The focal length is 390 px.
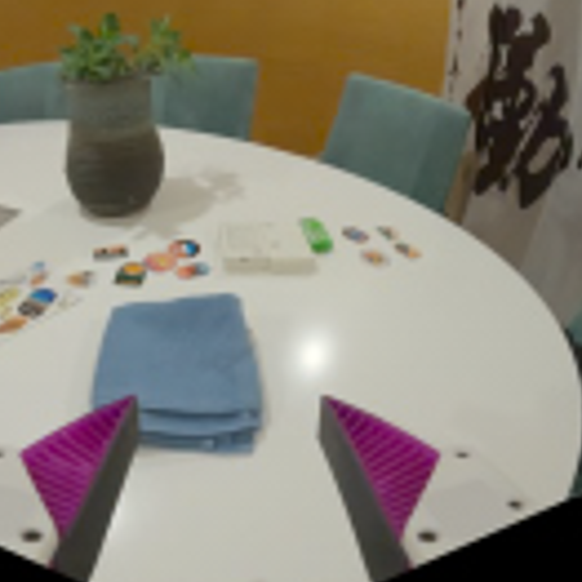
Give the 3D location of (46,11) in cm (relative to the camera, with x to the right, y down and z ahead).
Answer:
(-184.2, -219.5, 198.5)

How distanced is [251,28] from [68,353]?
8.729 feet

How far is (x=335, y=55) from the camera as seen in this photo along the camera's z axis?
7.404 feet

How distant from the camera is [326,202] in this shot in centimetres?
87.1

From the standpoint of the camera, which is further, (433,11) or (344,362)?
(433,11)

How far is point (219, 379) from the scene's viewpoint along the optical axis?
0.42 meters

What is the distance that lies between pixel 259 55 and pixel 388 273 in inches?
94.16

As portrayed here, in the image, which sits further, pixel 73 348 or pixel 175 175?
pixel 175 175

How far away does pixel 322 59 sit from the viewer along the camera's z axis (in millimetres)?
2308

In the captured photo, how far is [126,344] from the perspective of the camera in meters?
0.42

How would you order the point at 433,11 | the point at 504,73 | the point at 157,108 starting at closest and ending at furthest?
the point at 504,73
the point at 157,108
the point at 433,11

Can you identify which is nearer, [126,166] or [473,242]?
[126,166]

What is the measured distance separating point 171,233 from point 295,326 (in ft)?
1.02

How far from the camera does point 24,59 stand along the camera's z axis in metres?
2.17

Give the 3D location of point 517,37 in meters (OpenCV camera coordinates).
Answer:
(0.857, -0.844, 0.962)

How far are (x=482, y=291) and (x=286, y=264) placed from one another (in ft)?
1.24

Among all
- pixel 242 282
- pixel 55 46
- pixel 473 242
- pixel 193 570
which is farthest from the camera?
pixel 55 46

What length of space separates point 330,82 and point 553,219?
68.50 inches

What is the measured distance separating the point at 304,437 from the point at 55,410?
0.931 feet

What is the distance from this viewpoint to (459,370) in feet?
1.69

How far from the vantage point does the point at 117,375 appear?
1.290 ft

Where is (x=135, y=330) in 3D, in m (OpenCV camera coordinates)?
(-0.184, 0.050, 0.439)

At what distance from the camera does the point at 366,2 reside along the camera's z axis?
1.95m
